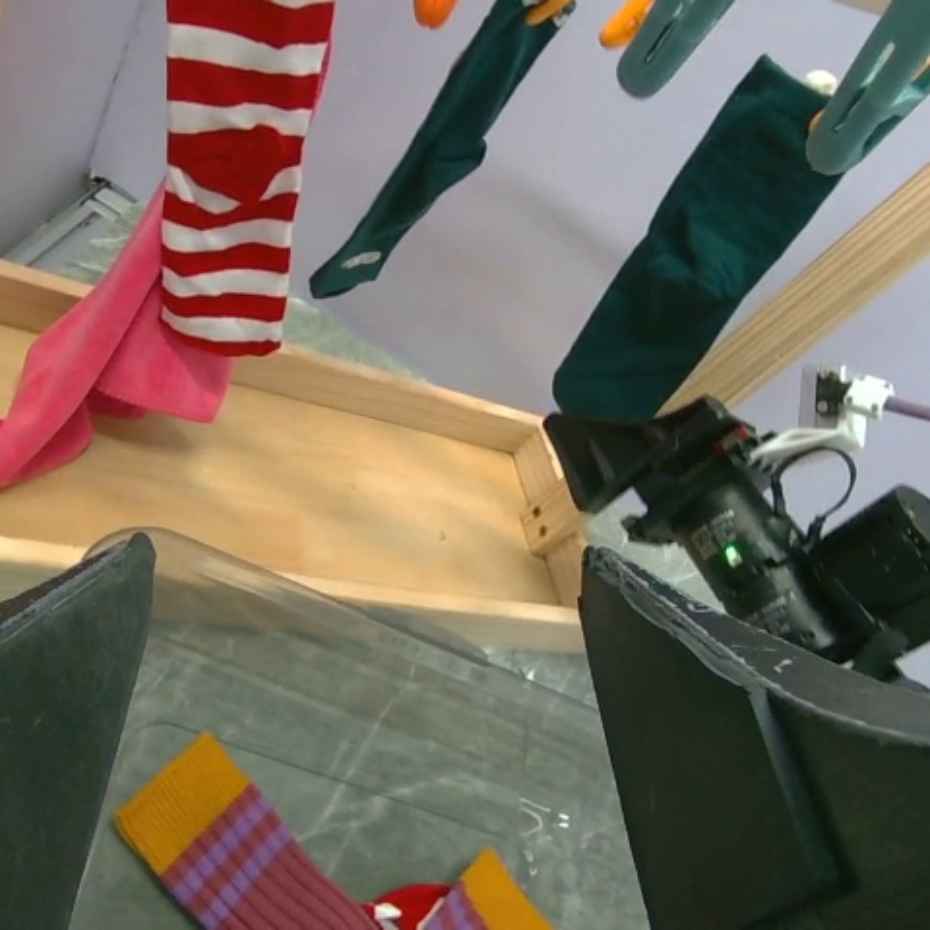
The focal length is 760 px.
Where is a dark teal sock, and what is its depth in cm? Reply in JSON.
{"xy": [744, 192], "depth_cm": 42.9}
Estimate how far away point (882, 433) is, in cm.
74.8
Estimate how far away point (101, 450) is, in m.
0.54
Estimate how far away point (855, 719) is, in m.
0.07
